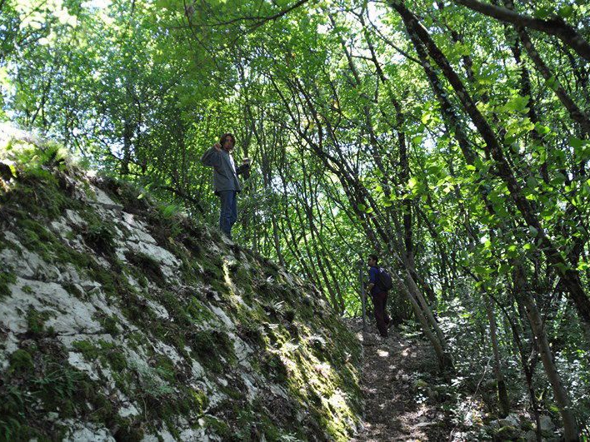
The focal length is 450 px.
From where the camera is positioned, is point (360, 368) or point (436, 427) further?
point (360, 368)

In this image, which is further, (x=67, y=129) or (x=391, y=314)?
(x=391, y=314)

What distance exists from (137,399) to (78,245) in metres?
1.58

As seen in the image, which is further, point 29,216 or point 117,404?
point 29,216

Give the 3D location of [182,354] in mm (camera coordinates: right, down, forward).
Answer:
(-995, 1174, 3946)

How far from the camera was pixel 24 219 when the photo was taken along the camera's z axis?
3.51 meters

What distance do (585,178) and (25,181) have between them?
4.59 metres

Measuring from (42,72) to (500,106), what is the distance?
12277 millimetres

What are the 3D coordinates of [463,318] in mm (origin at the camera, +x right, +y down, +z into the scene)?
(2929, 1694, 7906)

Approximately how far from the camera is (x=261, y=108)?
37.3 ft

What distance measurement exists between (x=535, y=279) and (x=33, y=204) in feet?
17.8

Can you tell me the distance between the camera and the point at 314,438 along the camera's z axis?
4698 millimetres

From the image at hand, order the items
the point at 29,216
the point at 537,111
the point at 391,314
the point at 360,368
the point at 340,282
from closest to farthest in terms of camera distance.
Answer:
the point at 29,216 < the point at 537,111 < the point at 360,368 < the point at 391,314 < the point at 340,282

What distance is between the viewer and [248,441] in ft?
11.9

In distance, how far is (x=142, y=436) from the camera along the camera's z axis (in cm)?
279

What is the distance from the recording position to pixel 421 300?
27.2 ft

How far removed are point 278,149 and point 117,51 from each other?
584cm

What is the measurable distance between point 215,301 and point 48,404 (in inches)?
116

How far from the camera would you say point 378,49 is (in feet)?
33.8

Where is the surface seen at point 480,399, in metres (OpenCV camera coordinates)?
(2.79, 2.70, 6.87)

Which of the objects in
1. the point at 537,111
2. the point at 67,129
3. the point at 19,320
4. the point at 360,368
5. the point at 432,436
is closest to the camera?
the point at 19,320

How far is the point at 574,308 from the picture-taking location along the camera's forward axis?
616 centimetres

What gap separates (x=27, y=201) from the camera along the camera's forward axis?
3.71 m
